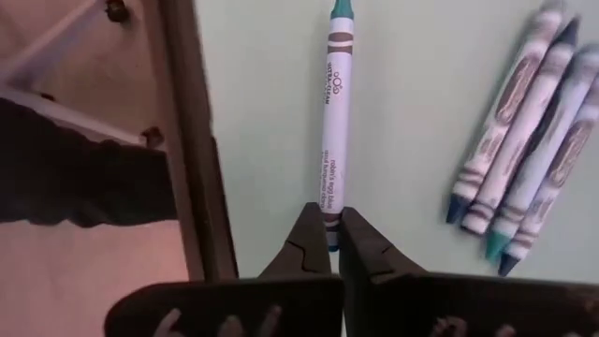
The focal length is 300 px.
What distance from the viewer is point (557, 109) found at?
0.113 m

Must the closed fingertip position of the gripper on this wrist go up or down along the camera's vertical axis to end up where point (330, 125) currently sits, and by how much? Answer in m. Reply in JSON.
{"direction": "up", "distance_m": 0.032}

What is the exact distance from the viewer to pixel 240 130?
112mm

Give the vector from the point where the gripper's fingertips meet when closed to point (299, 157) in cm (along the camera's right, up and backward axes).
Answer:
(-1.1, 2.3, -0.4)

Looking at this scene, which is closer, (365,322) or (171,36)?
(365,322)

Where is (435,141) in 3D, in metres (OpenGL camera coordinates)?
(0.051, 0.011, -0.117)

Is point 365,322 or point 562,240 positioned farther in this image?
point 562,240

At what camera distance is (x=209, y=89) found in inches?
4.34

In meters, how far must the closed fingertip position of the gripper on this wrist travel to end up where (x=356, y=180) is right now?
0.019

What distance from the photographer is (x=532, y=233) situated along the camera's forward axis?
0.112 m

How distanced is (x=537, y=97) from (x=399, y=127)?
51 mm

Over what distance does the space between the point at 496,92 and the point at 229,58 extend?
102 mm

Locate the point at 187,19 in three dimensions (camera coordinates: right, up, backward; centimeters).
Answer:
(-4.1, 5.4, -10.9)

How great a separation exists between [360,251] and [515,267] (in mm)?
88

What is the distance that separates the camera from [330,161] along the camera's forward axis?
0.099 m

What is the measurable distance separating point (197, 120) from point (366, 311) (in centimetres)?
8.4

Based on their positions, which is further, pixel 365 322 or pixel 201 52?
pixel 201 52

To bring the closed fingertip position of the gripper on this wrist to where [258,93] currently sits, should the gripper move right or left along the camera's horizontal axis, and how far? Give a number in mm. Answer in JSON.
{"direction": "left", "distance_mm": 26}

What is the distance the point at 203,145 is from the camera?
0.112m

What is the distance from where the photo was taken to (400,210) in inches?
4.60

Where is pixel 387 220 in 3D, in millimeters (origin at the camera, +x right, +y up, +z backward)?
(33, -20, -117)

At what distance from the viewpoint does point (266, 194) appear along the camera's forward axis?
113 mm

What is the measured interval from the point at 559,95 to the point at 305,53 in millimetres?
97

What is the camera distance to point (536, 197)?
0.364 ft
